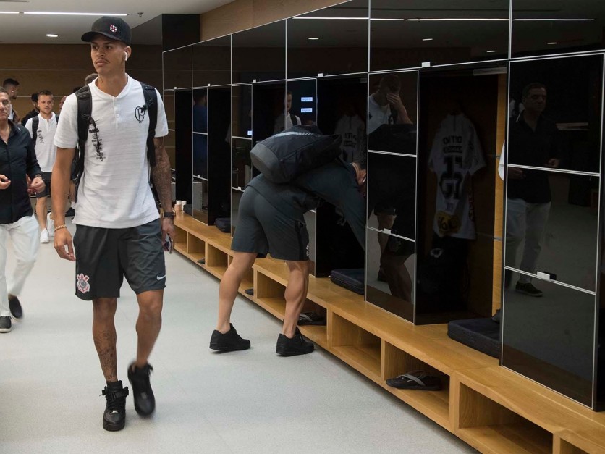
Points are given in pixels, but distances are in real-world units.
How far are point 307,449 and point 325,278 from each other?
2.19 m

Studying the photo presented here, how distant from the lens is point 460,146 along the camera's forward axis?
4.19m

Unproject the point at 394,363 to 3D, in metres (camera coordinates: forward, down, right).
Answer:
(4.03, 0.68, 0.45)

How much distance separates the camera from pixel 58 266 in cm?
770

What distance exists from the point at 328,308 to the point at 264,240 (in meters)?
0.56

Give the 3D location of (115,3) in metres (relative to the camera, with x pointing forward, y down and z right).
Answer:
(8.96, -2.48, -2.07)

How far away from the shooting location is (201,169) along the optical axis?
8.17m

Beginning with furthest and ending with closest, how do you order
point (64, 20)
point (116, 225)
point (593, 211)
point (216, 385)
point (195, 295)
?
point (64, 20) → point (195, 295) → point (216, 385) → point (116, 225) → point (593, 211)

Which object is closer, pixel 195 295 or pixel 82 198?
pixel 82 198

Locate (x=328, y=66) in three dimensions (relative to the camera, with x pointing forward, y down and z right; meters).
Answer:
(5.12, -1.01, 0.16)

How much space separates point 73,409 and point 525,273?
2180 millimetres

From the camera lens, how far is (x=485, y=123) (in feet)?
13.9

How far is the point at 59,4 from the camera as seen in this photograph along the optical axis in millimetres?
8932

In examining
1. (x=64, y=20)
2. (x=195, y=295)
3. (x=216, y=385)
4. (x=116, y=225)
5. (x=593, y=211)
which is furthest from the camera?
(x=64, y=20)

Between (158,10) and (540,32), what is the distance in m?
7.46

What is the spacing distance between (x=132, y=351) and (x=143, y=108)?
1836mm

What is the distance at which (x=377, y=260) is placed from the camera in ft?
14.9

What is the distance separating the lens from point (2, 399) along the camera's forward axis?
13.1ft

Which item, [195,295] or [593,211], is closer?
[593,211]

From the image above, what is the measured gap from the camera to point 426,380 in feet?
12.7

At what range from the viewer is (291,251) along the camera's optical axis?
4632mm

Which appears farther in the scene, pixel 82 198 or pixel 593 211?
pixel 82 198

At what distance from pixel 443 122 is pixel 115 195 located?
1713 mm
